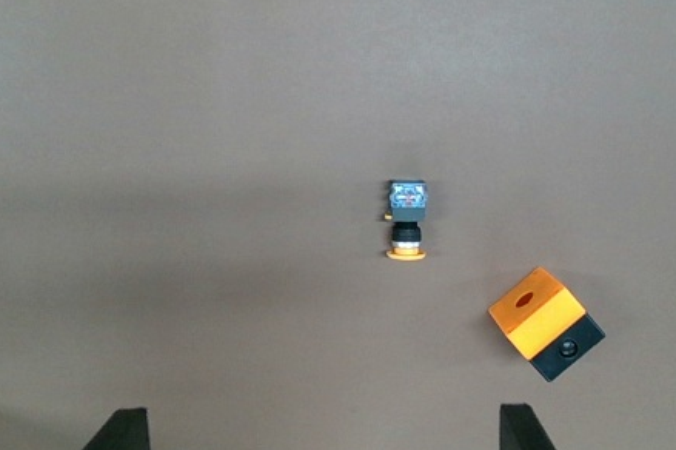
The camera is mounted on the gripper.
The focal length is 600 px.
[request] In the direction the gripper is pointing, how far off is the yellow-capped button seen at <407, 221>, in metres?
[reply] around 0.415 meters
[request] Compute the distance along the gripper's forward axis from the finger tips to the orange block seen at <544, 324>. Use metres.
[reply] around 0.375 meters
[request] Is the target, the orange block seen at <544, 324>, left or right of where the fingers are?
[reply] right
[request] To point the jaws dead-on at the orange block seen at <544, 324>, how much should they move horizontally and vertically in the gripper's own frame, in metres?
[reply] right: 0.181 meters; down: 0.100 meters
